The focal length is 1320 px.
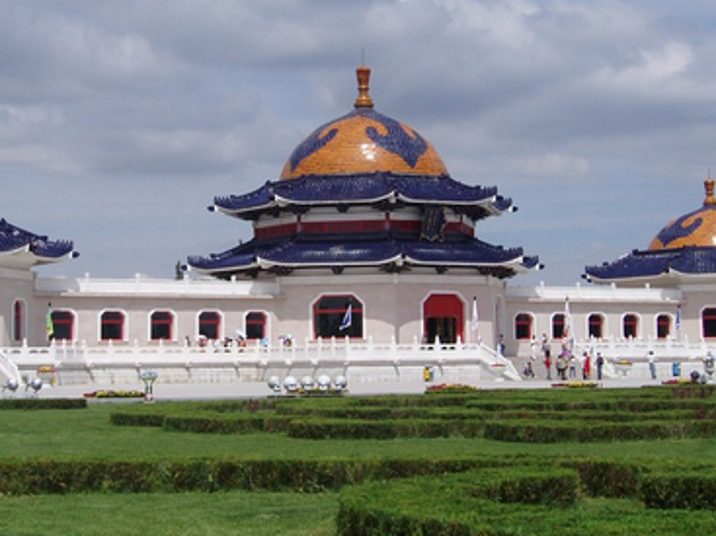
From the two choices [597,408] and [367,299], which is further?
[367,299]

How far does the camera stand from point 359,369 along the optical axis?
157 feet

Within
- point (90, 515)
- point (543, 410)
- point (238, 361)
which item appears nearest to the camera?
point (90, 515)

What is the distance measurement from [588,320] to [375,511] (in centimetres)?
5094

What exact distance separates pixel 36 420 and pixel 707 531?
20.5 meters

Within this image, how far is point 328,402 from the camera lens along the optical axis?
1153 inches

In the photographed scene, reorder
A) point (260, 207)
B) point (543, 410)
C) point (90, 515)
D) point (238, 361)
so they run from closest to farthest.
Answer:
point (90, 515) → point (543, 410) → point (238, 361) → point (260, 207)

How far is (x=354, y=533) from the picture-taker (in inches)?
457

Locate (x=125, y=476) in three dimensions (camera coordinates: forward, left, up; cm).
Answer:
(1563, 277, -249)

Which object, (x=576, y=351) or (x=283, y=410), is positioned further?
(x=576, y=351)

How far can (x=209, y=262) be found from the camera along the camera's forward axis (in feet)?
190

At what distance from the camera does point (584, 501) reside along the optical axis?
14636 millimetres

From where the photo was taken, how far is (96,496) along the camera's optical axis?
1527 centimetres

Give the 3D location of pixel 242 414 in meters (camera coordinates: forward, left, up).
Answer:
(26.27, 2.30, -2.93)

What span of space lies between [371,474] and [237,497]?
1.67 meters

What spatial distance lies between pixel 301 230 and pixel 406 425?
33128 millimetres

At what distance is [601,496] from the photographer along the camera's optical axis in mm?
15128

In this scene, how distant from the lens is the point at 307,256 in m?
52.7

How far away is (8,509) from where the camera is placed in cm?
1418

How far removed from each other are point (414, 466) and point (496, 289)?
40335 mm

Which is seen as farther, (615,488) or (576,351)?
(576,351)

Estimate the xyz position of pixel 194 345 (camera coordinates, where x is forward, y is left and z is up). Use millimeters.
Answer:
(51009, 6373, -3035)

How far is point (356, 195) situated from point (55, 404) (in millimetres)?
23547
